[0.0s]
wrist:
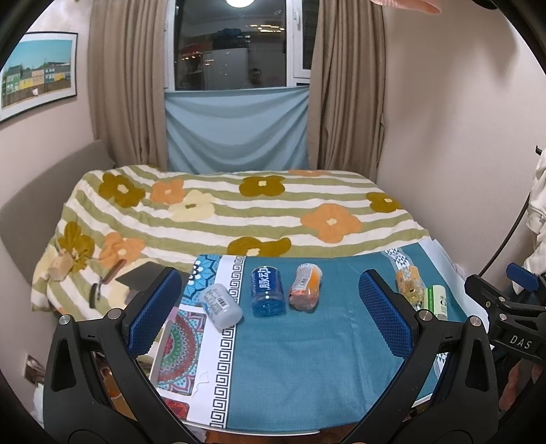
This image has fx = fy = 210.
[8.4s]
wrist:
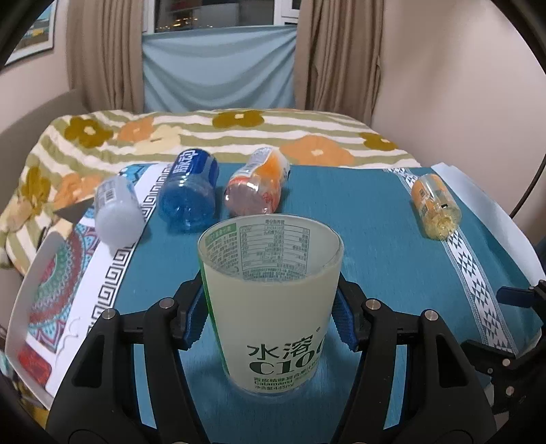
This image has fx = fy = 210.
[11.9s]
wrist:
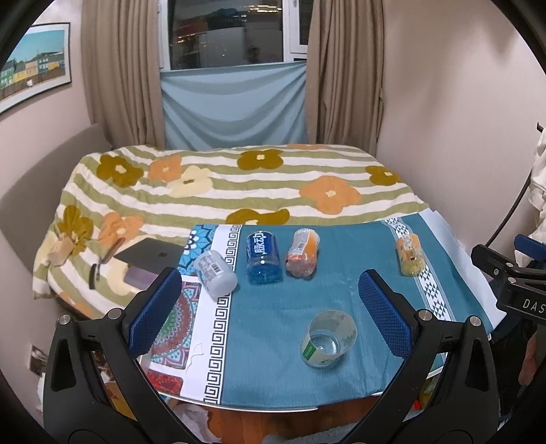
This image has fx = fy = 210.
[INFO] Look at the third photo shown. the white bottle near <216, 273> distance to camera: 33.8 cm
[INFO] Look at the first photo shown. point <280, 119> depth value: 146.3 cm
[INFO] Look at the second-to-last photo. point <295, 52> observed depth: 103.7 cm
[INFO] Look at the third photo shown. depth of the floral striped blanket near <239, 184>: 98.8 cm
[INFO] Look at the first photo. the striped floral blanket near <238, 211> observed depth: 100.2 cm
